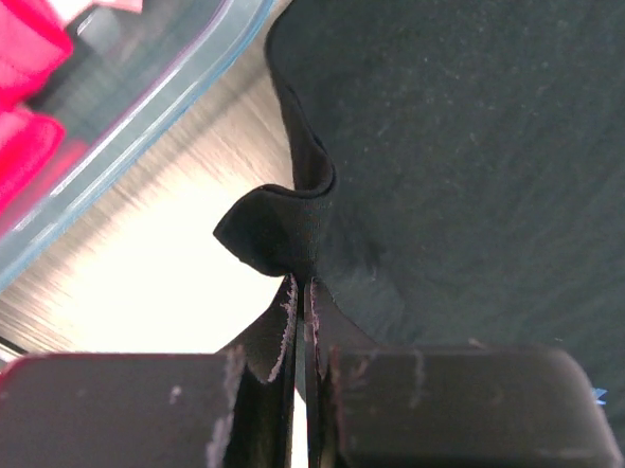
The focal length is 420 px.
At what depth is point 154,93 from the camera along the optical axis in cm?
14.5

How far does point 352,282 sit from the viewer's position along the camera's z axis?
287 millimetres

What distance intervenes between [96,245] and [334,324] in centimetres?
18.9

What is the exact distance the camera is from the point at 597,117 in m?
0.284

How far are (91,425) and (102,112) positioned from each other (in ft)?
0.698

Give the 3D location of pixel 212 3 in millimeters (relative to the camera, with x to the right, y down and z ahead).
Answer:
(-49, -112, 200)

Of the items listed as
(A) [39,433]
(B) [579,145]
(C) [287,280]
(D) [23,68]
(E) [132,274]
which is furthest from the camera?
(B) [579,145]

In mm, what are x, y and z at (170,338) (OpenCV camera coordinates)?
(-94, 69, 274)

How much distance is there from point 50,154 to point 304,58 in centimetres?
13.1

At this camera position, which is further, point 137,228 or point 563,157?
point 563,157

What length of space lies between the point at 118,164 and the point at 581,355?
16.84 inches

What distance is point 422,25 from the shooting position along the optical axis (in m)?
0.229

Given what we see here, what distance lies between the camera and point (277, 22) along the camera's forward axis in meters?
0.211

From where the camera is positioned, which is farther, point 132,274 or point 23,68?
point 132,274

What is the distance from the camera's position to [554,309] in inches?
14.03

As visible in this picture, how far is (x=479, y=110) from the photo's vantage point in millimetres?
259

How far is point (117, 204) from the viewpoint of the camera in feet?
0.751

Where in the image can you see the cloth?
(471,136)
